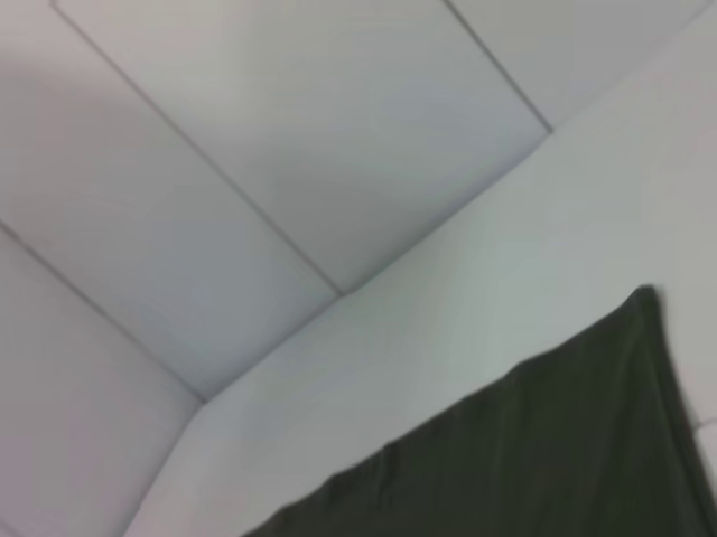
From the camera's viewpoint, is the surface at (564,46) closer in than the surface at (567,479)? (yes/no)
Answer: no
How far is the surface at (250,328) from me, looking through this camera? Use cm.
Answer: 114.4 cm
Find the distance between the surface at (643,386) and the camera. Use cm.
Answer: 40.8 cm
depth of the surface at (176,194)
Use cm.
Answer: 105.0 cm
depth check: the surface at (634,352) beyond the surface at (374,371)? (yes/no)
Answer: no
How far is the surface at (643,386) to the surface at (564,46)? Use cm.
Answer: 53.3 cm
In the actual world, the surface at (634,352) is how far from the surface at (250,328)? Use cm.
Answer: 79.7 cm
